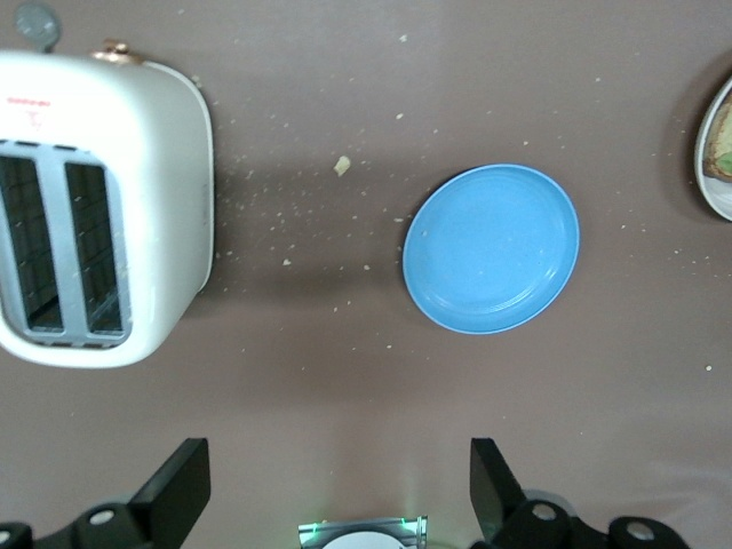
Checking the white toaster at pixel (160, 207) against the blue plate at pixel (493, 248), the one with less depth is the white toaster.
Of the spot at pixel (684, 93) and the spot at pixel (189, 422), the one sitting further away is the spot at pixel (189, 422).
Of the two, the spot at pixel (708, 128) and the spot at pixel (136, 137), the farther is the spot at pixel (708, 128).
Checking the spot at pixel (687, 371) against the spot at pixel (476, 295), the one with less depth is the spot at pixel (476, 295).
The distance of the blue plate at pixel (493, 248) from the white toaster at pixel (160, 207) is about 13.7 inches.
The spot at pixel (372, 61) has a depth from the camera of 16.5 inches.
